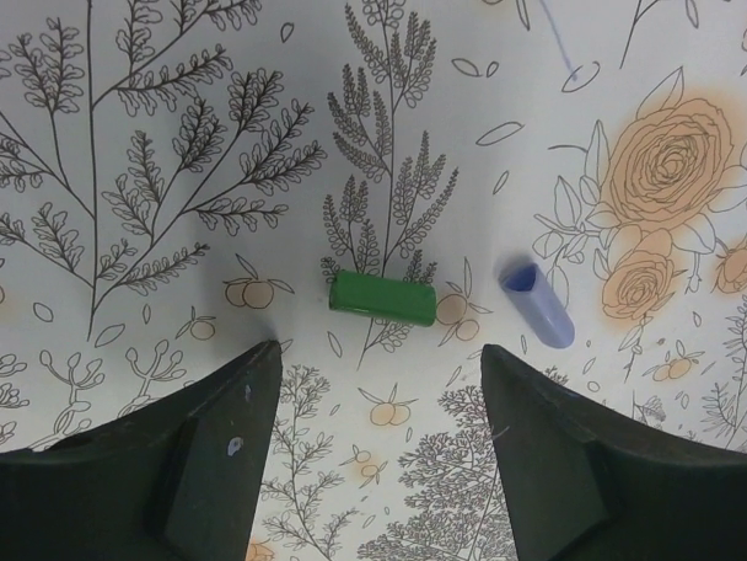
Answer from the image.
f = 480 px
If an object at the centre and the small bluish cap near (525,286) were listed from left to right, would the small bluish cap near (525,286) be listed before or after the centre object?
after
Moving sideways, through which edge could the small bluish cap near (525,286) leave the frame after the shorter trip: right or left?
right
